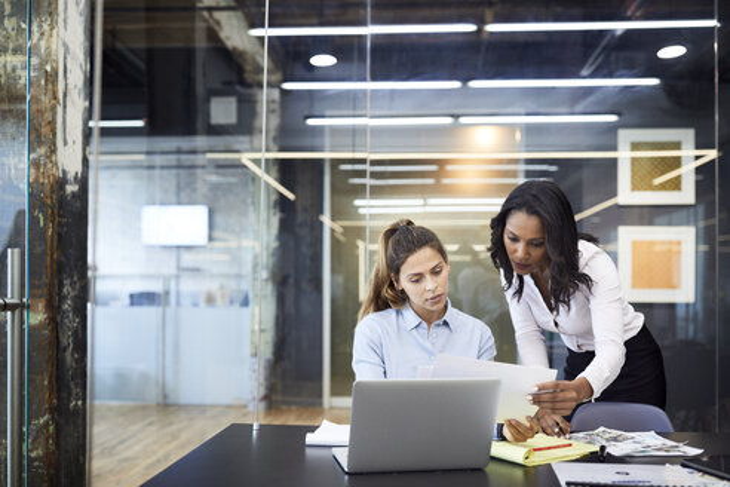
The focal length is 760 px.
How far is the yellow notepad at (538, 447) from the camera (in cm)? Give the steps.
Opposite edges: (493, 457), (588, 443)
True span: about 21.0 cm
Span in the image = sqrt((588 - 493)^2 + (457 - 443)^2) = 96 px
Distance = focal length * true span / span in the image = 760 * 21.0 / 96 = 166.2 cm
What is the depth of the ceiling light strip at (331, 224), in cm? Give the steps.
Opposite edges: (319, 215), (343, 232)
True span: about 19.1 cm
Span in the image = sqrt((343 - 319)^2 + (232 - 215)^2) = 29 px
Distance = focal length * true span / span in the image = 760 * 19.1 / 29 = 500.6 cm
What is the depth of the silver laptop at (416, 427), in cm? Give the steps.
Opposite edges: (333, 450), (491, 446)
True span: about 31.3 cm
Span in the image = sqrt((491 - 333)^2 + (450 - 446)^2) = 158 px
Distance = focal length * true span / span in the image = 760 * 31.3 / 158 = 150.6 cm
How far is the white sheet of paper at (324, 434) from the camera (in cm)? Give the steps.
Opposite edges: (305, 434), (349, 435)
True span: about 10.4 cm
Span in the image = sqrt((349 - 305)^2 + (435 - 434)^2) = 44 px
Distance = focal length * true span / span in the image = 760 * 10.4 / 44 = 179.6 cm
